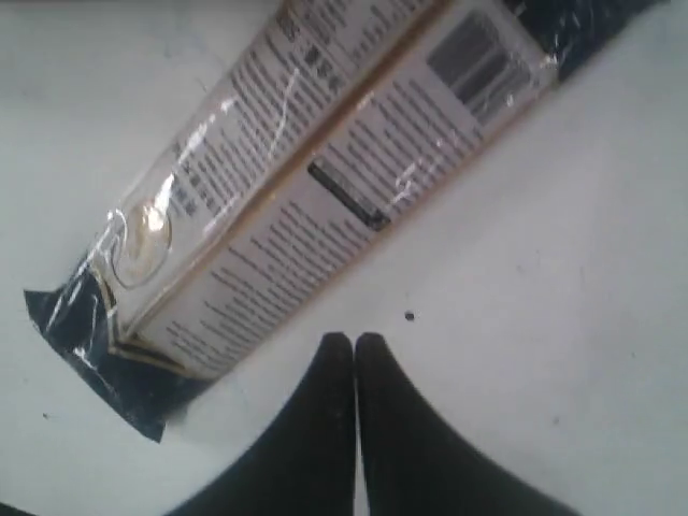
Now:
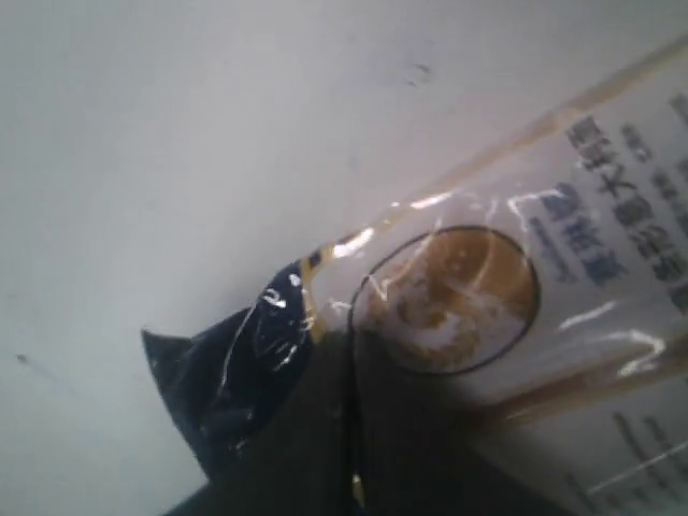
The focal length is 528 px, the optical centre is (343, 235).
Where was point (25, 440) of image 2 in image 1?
[78, 461]
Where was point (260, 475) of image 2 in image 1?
on the gripper
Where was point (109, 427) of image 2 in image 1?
[120, 433]
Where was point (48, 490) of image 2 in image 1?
[101, 489]
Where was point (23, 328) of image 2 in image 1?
[57, 392]
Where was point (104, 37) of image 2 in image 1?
[49, 222]
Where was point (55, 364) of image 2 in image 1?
[80, 407]
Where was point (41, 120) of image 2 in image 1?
[32, 273]
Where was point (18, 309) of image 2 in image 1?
[51, 381]
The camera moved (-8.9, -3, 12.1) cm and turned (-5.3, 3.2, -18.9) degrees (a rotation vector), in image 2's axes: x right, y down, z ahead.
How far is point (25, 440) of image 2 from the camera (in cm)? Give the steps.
Match in image 1: (78, 461)
Lens distortion: small
Corrected for the turn = (78, 461) rotated by (5.3, -3.2, 18.9) degrees = (-4, 311)
Parallax in y = 311 − 440 = -129 px
Pixels from centre = 311 − 235 = 76 px
Depth = (focal length × move down − pixels from centre × move ahead) ÷ parallax = (528 × (-3) − 76 × 12.1) ÷ (-129) = (-1584 − 919.6) ÷ (-129) = -2503.6 ÷ (-129) = 19.4 cm
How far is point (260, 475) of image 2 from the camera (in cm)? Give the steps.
Match in image 1: it moves with the camera, so can't triangulate
Depth ≈ 6.8 cm
